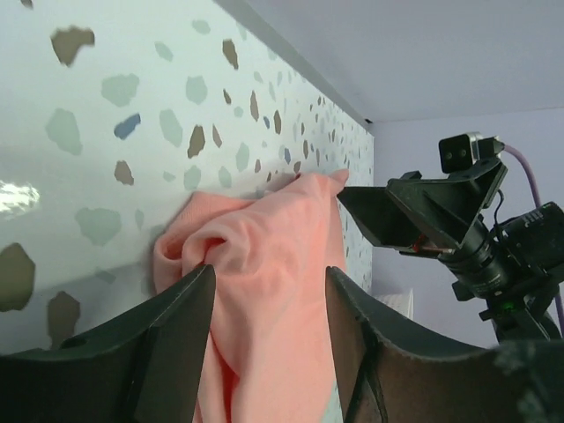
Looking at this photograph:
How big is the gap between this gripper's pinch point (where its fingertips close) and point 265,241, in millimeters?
35

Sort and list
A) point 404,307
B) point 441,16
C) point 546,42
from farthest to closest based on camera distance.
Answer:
point 404,307 > point 546,42 > point 441,16

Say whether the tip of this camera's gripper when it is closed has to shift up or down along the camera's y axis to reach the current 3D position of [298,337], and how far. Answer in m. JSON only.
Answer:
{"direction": "down", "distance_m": 0.061}

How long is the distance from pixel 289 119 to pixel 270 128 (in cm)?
4.1

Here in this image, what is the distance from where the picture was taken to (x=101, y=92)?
131mm

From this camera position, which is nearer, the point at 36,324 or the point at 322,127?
the point at 36,324

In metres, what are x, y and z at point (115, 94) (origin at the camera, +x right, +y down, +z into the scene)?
(-0.069, -0.048, 0.137)

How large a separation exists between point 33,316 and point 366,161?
62.5 centimetres

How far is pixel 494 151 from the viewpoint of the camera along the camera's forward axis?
1.169 ft

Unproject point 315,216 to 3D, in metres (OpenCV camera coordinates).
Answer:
(0.020, 0.001, 0.246)

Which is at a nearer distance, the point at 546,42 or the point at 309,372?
the point at 309,372

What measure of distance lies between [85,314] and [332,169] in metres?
0.36

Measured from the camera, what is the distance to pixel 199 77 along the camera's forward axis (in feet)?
0.61

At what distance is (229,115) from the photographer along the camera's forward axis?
215mm

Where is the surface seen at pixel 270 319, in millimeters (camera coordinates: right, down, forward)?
(-10, 57, 186)

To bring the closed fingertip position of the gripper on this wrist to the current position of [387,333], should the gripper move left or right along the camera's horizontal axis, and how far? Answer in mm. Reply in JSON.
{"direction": "right", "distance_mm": 30}

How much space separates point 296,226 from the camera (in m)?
0.22

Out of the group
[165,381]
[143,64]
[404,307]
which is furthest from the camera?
[404,307]

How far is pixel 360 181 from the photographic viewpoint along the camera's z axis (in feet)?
2.06

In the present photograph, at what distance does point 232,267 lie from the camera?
0.17 metres

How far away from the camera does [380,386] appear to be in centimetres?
6.5

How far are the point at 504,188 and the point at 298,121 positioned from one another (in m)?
0.58

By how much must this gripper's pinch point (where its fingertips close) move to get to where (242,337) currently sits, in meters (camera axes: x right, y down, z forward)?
(-0.014, 0.037, 0.023)

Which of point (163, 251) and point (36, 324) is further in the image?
point (163, 251)

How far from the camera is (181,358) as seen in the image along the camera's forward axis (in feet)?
0.32

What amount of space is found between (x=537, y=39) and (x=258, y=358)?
0.41 metres

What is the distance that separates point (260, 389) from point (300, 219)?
103mm
